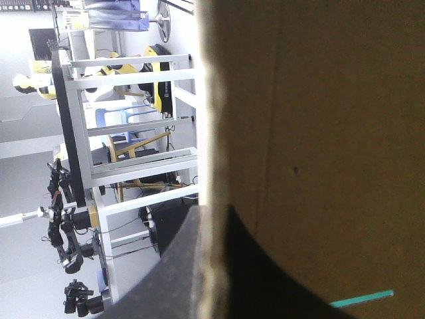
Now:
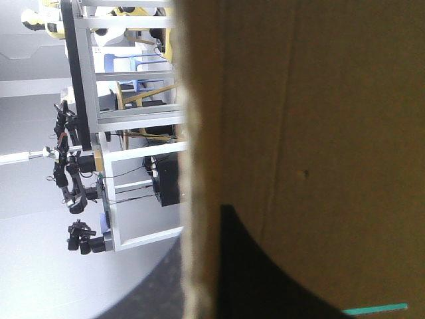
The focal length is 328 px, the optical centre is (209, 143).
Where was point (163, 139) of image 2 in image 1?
[157, 187]
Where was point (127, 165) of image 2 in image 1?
[123, 218]
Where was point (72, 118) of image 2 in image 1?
[65, 175]
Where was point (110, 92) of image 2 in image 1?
[103, 145]
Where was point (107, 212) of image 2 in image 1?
[104, 268]
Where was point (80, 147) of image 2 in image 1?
[75, 203]
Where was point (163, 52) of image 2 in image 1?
[153, 102]
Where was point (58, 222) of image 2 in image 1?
[54, 284]
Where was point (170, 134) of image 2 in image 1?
[164, 182]
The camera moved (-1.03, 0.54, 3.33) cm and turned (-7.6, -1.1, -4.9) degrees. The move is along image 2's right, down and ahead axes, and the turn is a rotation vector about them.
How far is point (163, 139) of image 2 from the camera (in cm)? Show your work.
Same point in image 1: (157, 187)
Lens distortion: small
Without the rotation = (157, 187) rotated by (7.6, 1.1, 4.9) degrees = (162, 139)
Disparity in x = 162 − 163 = -1 px, too small to triangulate
Depth by eye ≈ 346.9 cm
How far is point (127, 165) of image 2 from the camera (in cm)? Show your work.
Same point in image 1: (123, 218)
Lens distortion: small
Without the rotation = (123, 218) rotated by (7.6, 1.1, 4.9) degrees = (127, 166)
Disparity in y = 166 − 165 = 1 px, too small to triangulate
Depth by eye ≈ 254.0 cm
